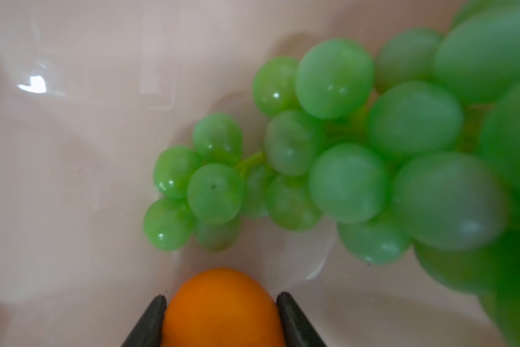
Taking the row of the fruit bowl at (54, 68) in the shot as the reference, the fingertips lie below it.
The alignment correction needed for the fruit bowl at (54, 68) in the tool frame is 5.5 cm left and 8.0 cm up.
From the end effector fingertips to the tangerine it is 2.4 cm.
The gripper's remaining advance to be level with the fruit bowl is 2.1 cm.
